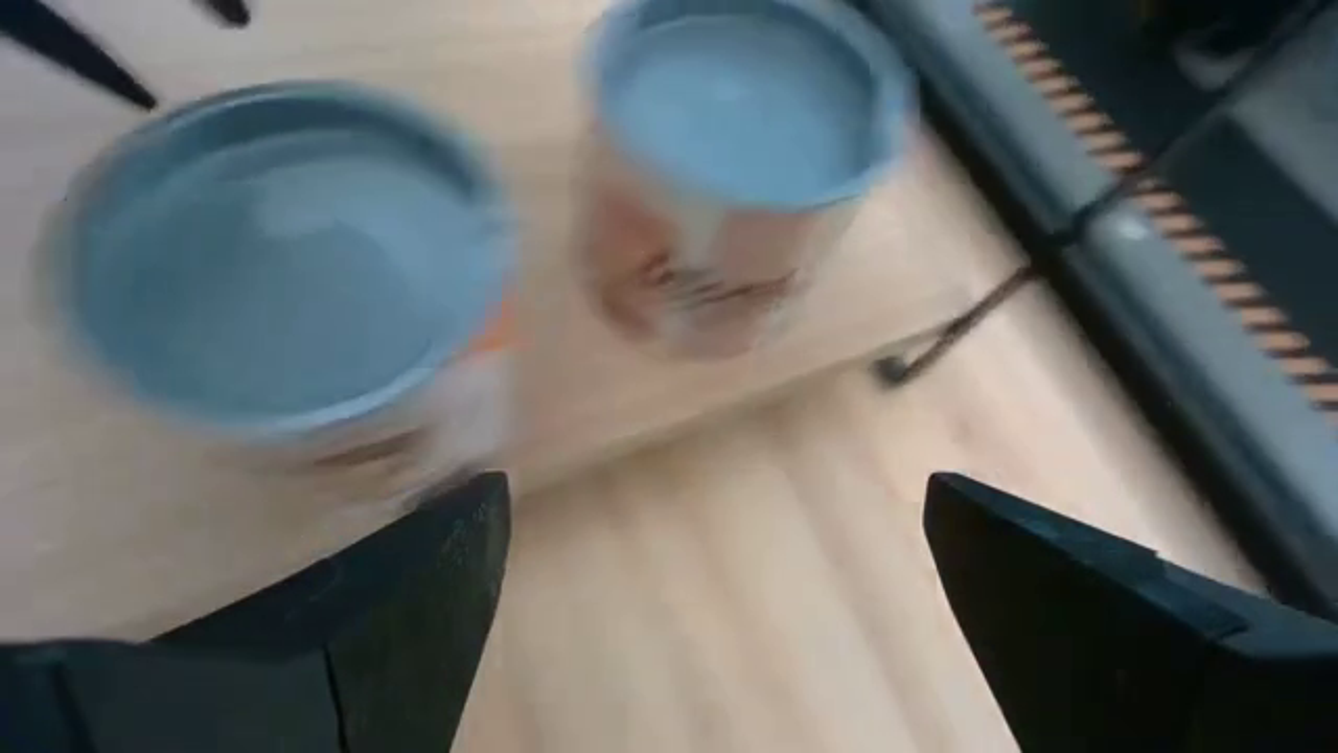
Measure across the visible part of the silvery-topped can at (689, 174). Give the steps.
Actual size ≈ 5.9 cm
Edge pixels: (586, 167), (868, 186)
Size in pixels = √((868 - 586)² + (186 - 167)²) = 283 px
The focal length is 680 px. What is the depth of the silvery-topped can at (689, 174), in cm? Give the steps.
Depth = focal length · actual size / size in pixels = 680 · 5.9 / 283 = 14.2 cm
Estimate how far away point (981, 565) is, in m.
0.091
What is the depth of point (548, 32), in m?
0.218
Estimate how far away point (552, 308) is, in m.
0.174
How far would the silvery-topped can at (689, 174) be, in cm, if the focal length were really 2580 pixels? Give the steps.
Depth = focal length · actual size / size in pixels = 2580 · 5.9 / 283 = 53.8 cm
